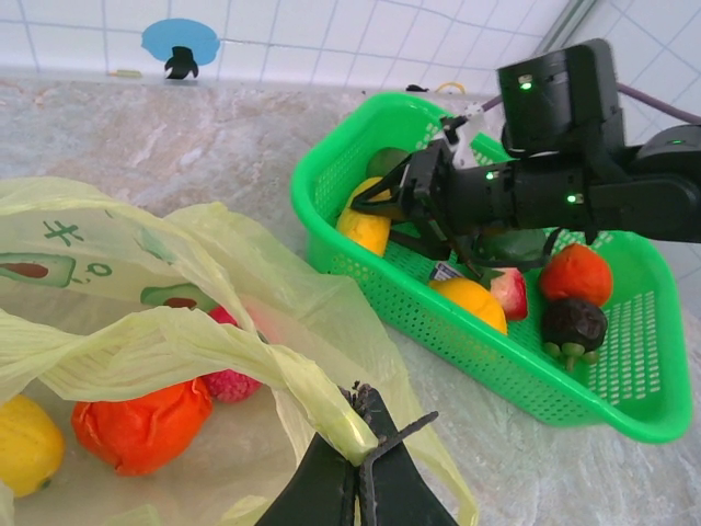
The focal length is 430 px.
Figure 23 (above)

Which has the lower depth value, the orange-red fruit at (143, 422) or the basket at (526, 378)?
the orange-red fruit

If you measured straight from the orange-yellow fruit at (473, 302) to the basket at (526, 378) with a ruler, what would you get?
approximately 7 cm

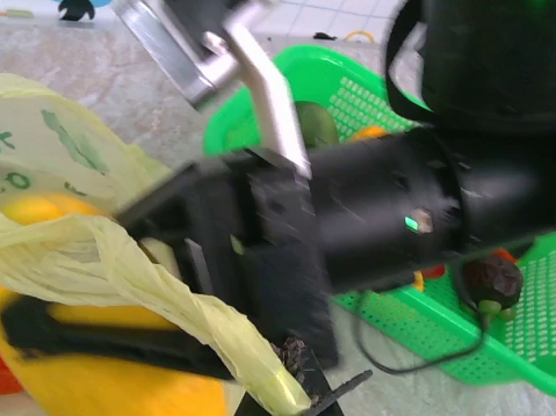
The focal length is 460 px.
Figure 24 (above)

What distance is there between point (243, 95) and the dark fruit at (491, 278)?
approximately 30 cm

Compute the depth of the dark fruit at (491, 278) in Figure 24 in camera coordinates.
approximately 45 cm

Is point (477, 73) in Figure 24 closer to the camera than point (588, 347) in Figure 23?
yes

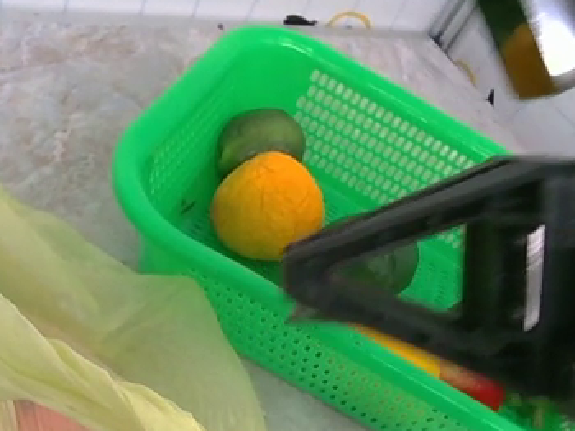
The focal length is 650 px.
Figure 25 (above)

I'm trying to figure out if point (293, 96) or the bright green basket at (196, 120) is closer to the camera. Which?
the bright green basket at (196, 120)

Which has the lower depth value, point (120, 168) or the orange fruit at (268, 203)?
point (120, 168)

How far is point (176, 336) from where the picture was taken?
approximately 33 cm

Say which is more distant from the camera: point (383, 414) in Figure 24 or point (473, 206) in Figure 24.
point (383, 414) in Figure 24

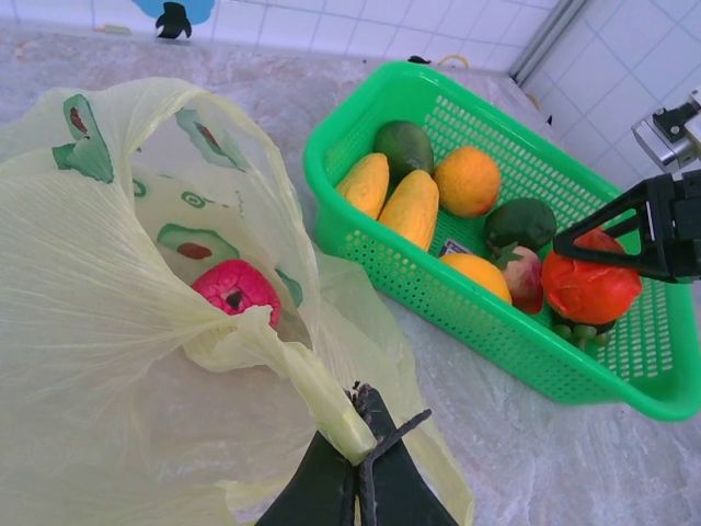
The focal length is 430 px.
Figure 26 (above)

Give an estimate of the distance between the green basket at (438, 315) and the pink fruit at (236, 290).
approximately 18 cm

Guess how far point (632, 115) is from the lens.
approximately 69 cm

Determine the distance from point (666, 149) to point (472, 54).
approximately 53 cm

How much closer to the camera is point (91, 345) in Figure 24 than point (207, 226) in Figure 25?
33 cm

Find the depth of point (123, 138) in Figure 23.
approximately 44 cm

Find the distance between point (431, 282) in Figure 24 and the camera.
approximately 48 cm

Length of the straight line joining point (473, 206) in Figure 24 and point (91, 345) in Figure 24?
approximately 13 cm

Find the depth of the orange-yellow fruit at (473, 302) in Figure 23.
approximately 38 cm

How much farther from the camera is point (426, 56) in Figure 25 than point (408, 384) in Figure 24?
43 cm

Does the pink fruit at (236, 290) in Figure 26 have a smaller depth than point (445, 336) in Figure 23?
yes

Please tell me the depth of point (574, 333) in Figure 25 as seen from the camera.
approximately 18 cm

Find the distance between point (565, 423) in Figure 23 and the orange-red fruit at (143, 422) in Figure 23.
approximately 34 cm

